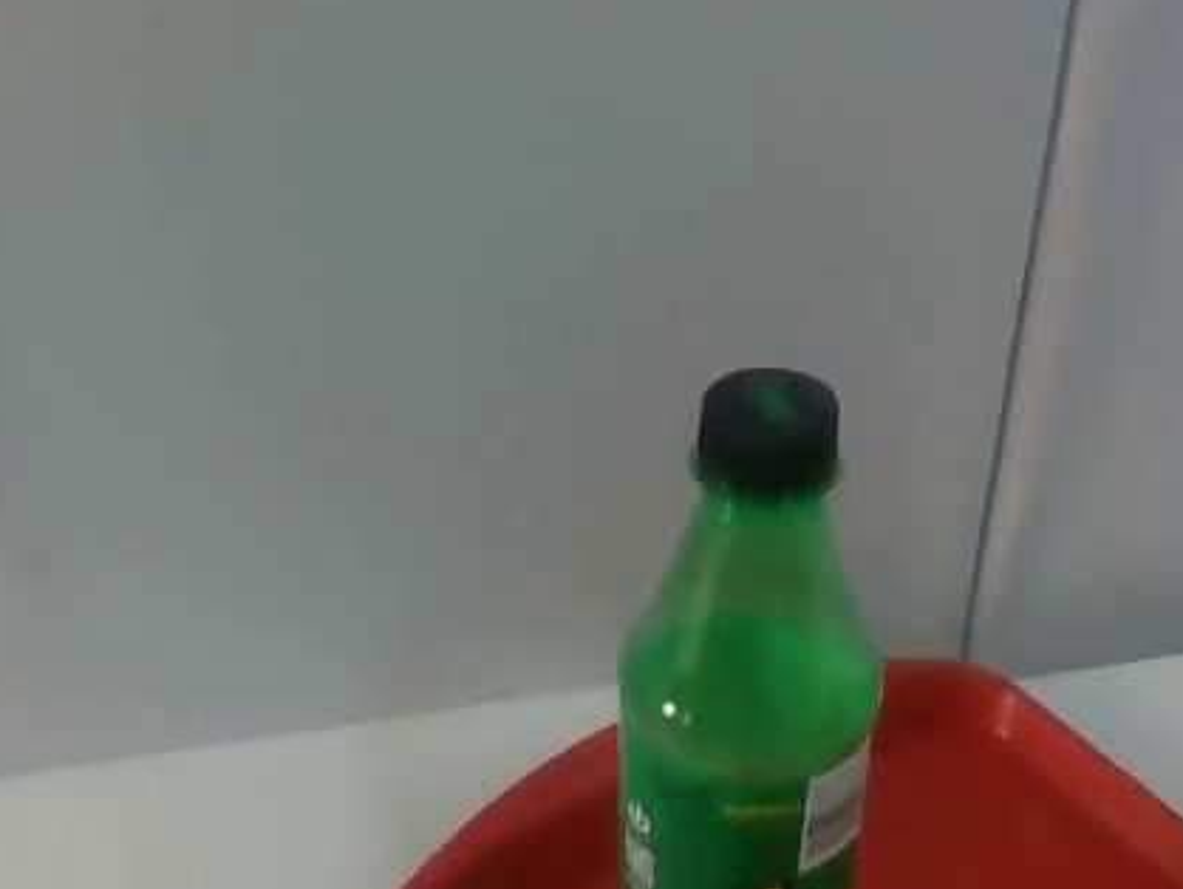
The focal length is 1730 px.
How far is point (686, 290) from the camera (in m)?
0.530
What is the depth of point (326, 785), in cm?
61.8
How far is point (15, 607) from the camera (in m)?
0.572
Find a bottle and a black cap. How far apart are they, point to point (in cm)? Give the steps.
Bottle: pixel (751, 669), depth ~ 38.7 cm
Black cap: pixel (765, 420), depth ~ 36.1 cm
Difference across the image ~ 5.4 cm
Depth difference = 38.7 - 36.1 = 2.6 cm
Straight-line distance = sqrt(difference across the image**2 + depth difference**2) = sqrt(5.4**2 + 2.6**2) = 6.0 cm
